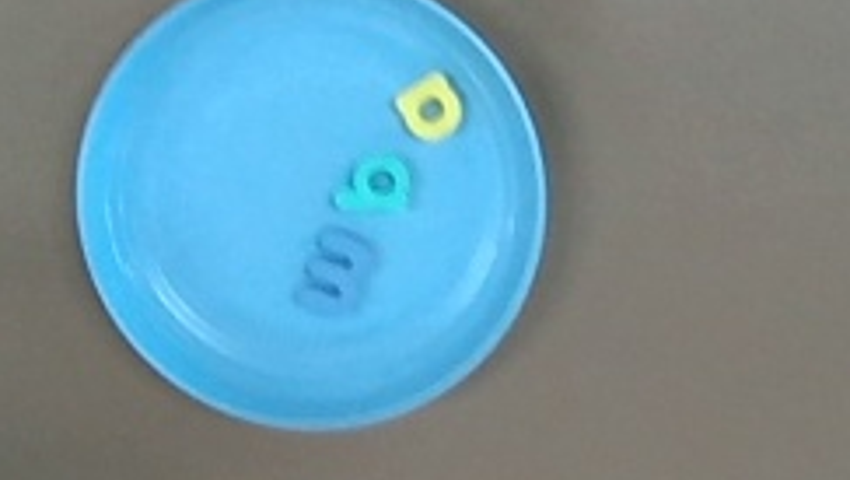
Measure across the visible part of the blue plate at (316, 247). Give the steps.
Physical span ≈ 19.7 cm
Edges: (78, 197), (543, 197)
Span in the image = 543 − 78 = 465 px
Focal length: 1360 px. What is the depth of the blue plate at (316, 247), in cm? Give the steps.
Distance from the camera = focal length × physical span / span in the image = 1360 × 19.7 / 465 = 57.6 cm
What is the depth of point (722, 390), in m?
0.613
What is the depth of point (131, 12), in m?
0.584
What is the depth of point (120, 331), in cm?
60.4
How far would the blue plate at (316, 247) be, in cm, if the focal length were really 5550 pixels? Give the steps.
Distance from the camera = focal length × physical span / span in the image = 5550 × 19.7 / 465 = 235.1 cm
